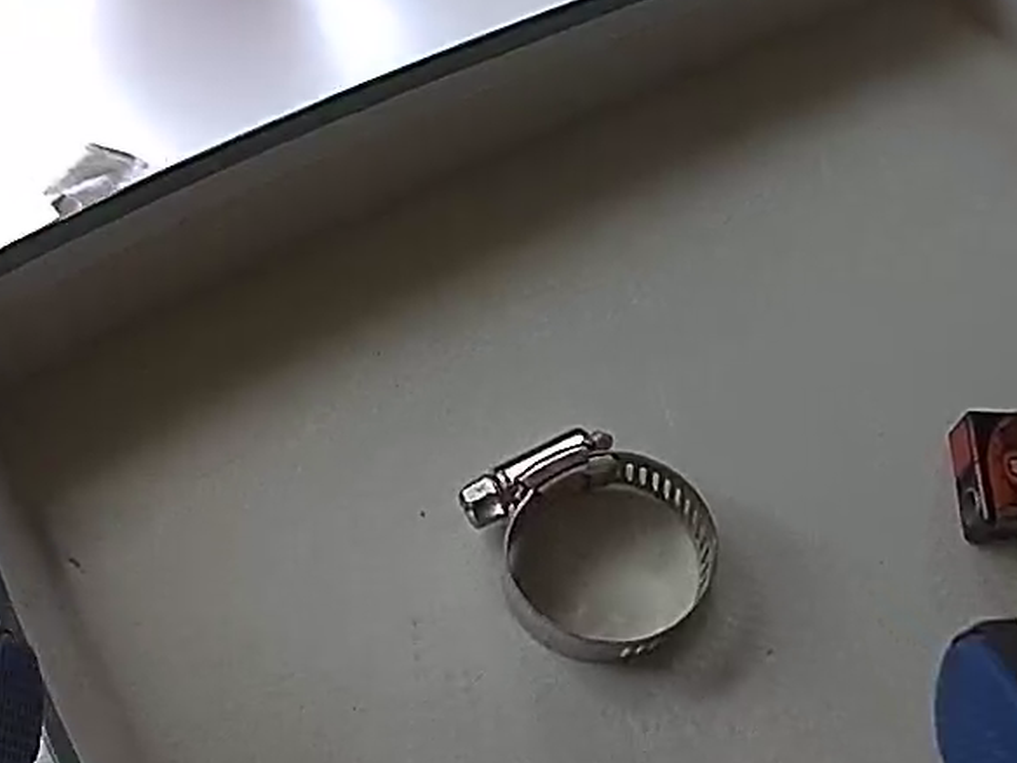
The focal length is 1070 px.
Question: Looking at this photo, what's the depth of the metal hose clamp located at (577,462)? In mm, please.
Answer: 180 mm

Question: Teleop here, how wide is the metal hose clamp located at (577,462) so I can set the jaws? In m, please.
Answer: 0.038 m

